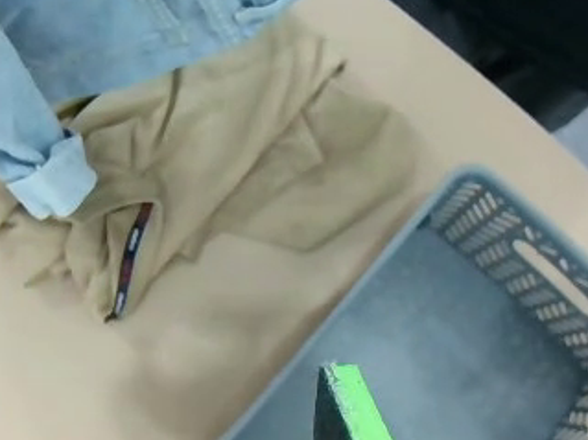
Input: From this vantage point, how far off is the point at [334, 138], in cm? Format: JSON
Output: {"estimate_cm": 49.4}
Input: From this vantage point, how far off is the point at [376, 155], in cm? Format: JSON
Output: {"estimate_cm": 49.5}
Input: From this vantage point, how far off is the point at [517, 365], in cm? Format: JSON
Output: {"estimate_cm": 46.8}
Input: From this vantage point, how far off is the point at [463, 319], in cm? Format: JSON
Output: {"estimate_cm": 47.8}
